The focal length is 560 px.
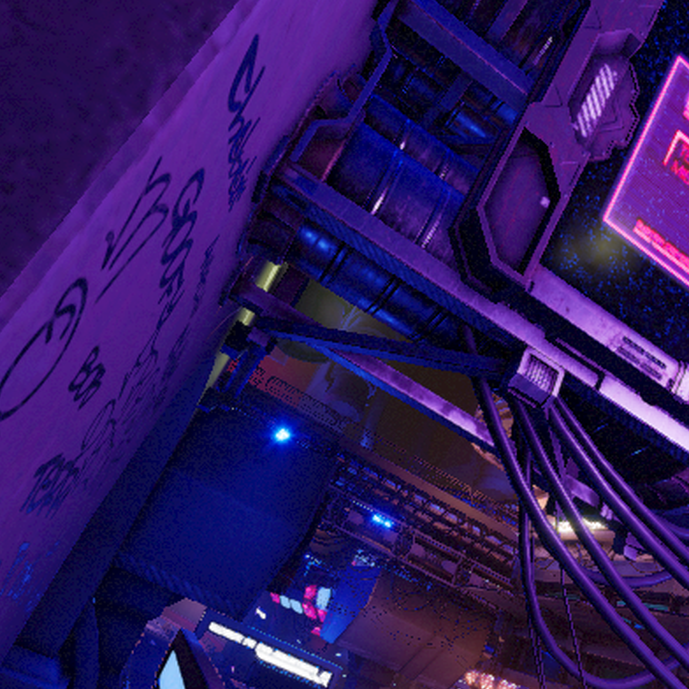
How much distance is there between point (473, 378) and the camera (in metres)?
4.79

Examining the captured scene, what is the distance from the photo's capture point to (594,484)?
15.2 ft

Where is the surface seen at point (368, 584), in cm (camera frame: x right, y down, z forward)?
(174, 1771, 3927)

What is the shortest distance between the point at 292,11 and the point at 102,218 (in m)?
1.36

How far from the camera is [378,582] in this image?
126 ft

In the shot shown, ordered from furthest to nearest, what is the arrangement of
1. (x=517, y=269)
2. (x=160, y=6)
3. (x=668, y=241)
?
1. (x=668, y=241)
2. (x=517, y=269)
3. (x=160, y=6)

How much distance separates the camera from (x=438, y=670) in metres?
39.6

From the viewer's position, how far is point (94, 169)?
158cm

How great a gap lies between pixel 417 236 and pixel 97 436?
2.83m

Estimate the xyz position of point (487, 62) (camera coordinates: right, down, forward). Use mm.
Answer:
(1237, -2360, 5102)

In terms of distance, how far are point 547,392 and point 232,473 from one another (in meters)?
15.6

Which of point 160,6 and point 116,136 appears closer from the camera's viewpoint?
point 116,136

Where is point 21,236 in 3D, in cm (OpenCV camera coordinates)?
(-78, -25, 146)

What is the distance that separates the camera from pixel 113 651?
1895 centimetres

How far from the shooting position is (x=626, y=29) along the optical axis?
13.2 feet

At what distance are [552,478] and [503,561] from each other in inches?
1423

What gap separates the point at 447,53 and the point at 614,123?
5.89ft

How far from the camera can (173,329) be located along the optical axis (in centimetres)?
395

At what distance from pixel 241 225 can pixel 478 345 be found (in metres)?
2.22

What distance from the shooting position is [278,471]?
62.1 ft

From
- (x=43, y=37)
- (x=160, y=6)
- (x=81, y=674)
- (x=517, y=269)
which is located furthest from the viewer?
(x=81, y=674)

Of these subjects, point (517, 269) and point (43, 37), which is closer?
point (43, 37)

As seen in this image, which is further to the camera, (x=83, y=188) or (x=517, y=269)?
(x=517, y=269)
